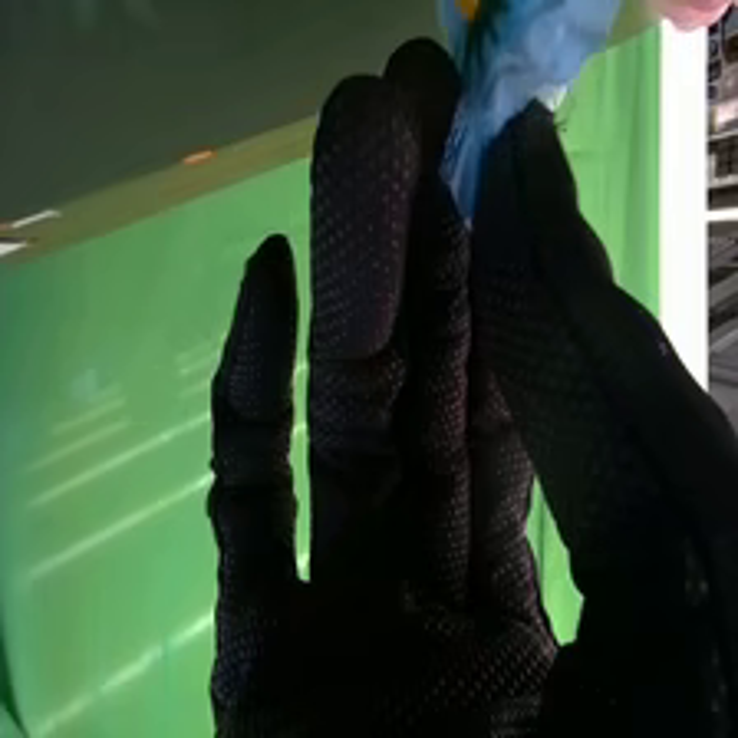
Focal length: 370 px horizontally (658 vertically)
distance from camera to the spot at pixel <212, 340>?
Depth: 424 mm.
